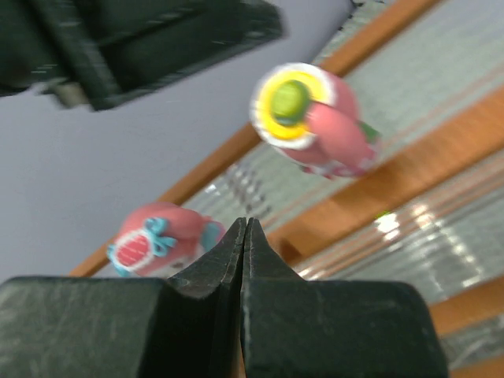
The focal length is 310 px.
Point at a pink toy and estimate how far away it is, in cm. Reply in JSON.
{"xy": [161, 236], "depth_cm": 14.8}
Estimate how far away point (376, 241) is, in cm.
41.1
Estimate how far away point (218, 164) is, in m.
0.214
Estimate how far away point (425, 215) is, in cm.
38.8
